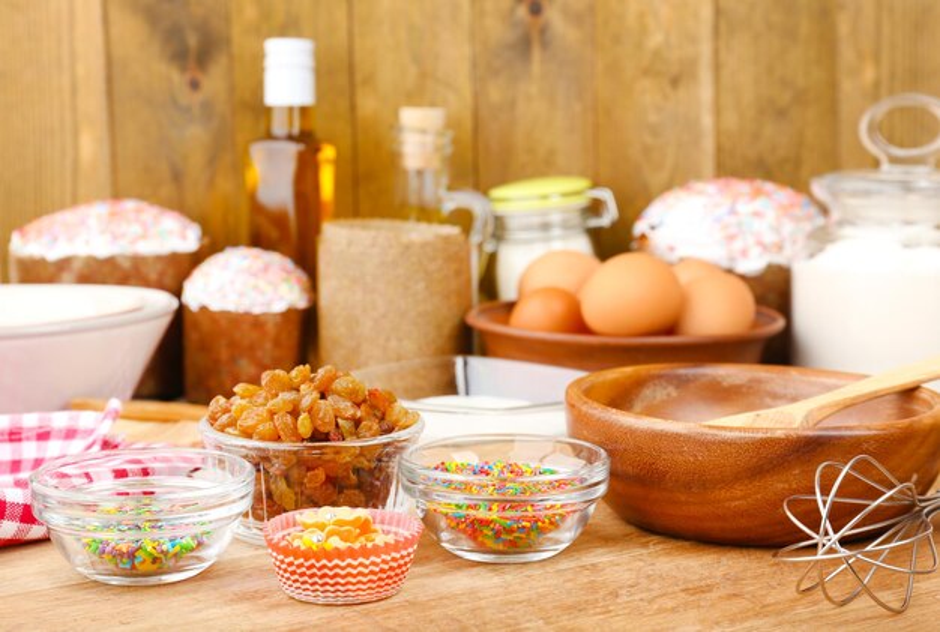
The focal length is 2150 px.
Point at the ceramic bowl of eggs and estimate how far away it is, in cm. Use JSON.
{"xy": [625, 314], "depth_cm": 121.6}
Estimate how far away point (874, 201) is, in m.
1.242
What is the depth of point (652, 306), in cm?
121.6
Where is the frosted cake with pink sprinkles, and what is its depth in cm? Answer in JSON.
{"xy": [107, 231], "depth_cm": 131.8}
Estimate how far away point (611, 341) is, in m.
1.209
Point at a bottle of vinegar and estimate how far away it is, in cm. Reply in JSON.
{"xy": [289, 158], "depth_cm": 135.9}
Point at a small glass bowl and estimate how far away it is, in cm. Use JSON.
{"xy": [141, 511], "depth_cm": 93.7}
